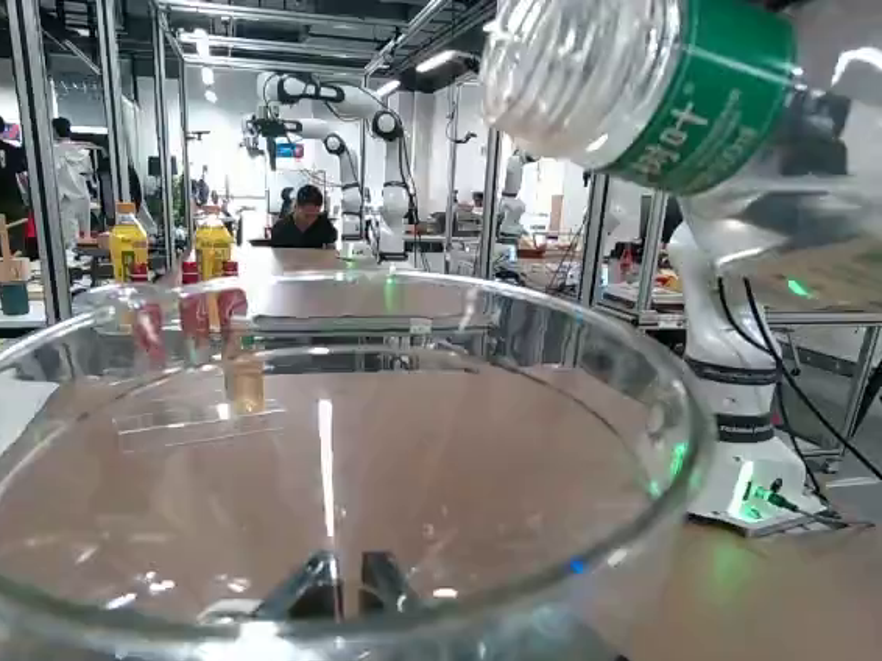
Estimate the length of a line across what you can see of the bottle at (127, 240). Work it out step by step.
True size ≈ 13.7 cm
Edge pixels: (127, 203), (127, 281)
Size in the image = 281 − 203 = 78 px
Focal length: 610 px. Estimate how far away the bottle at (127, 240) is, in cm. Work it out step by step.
Distance from the camera = focal length × true size / size in the image = 610 × 13.7 / 78 = 107.1 cm
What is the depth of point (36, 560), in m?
0.114
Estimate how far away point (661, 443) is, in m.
0.105
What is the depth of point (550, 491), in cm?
13.6
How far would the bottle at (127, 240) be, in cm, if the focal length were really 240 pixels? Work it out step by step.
Distance from the camera = focal length × true size / size in the image = 240 × 13.7 / 78 = 42.2 cm
